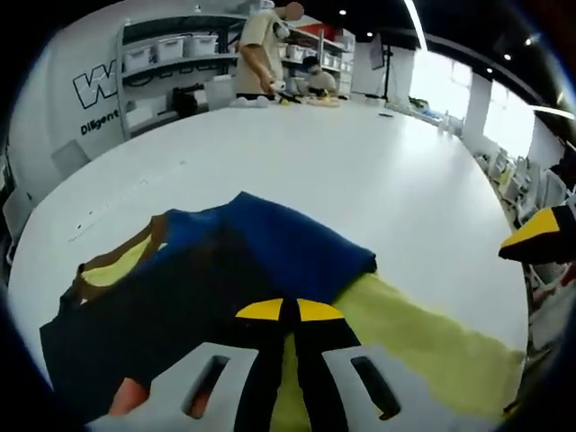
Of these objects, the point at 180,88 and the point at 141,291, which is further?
the point at 180,88

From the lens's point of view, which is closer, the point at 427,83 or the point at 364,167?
the point at 364,167

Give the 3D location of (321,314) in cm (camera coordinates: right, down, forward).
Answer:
(1.5, 4.9, 8.5)

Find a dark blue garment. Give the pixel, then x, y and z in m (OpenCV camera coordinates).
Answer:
(180, 297), at (-0.080, 0.058, 0.110)

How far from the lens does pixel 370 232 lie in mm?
177

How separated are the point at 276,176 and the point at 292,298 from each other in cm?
17.6

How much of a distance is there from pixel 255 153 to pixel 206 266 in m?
0.240

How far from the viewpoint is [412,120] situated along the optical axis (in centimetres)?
100.2

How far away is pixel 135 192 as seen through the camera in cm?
22.6

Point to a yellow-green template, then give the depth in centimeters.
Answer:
(423, 342), 8.8 centimeters

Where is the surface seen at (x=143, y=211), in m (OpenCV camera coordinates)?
(-0.192, -0.006, 0.192)

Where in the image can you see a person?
[261, 49]

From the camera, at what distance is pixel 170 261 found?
0.131 m

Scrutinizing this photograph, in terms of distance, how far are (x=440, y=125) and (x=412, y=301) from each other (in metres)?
1.509

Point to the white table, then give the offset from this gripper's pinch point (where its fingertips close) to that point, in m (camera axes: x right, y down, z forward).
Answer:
[315, 153], offset (0.043, -0.161, 0.202)

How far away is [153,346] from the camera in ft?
0.253

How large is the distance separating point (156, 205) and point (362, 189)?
0.272 metres

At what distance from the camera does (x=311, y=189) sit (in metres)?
0.233

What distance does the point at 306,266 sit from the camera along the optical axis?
12.9cm

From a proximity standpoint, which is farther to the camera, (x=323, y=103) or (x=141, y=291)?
(x=323, y=103)

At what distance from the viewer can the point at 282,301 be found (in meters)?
0.103
